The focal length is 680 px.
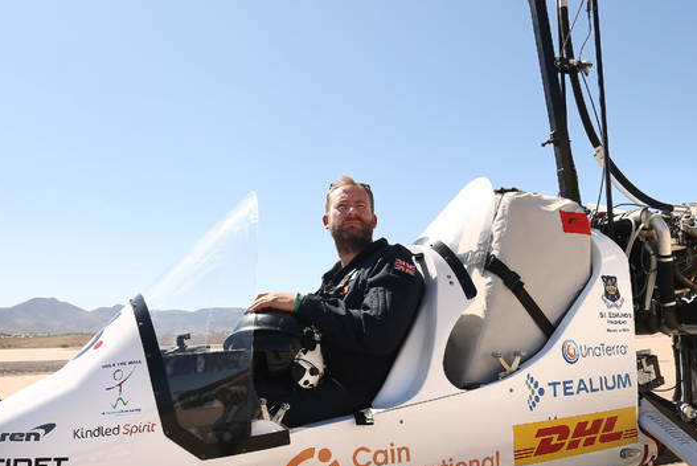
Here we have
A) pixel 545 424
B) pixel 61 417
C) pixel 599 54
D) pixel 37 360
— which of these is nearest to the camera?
pixel 61 417

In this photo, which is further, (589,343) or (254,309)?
(589,343)

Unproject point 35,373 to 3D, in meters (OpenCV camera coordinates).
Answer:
(-12.12, 5.51, 26.63)

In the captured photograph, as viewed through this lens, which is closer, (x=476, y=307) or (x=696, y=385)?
(x=476, y=307)

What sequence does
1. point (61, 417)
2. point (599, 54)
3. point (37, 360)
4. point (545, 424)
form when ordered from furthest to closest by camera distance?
point (37, 360) > point (599, 54) > point (545, 424) > point (61, 417)

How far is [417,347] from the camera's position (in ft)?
11.3

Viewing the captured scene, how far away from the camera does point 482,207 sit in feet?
13.5

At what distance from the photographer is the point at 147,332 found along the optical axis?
9.82 feet

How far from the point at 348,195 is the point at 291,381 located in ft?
4.32

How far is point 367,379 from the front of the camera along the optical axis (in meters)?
3.32

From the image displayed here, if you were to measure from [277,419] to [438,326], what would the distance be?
0.95 metres

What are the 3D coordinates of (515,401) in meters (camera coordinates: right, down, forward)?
(0.88, 0.89, 3.53)

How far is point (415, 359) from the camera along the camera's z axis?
3398 mm

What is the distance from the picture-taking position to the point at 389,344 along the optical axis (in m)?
3.29

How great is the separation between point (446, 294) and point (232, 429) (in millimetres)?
1307

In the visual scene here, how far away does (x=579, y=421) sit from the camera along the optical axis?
377 centimetres

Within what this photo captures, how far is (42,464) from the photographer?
2.74 metres

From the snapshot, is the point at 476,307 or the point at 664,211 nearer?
the point at 476,307

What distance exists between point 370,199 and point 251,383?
63.1 inches

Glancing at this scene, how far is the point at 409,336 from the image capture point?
346 cm

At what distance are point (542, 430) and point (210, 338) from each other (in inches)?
72.8

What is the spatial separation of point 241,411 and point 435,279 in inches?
49.3

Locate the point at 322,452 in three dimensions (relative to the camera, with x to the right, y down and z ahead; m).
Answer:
(-0.12, 0.99, 3.03)
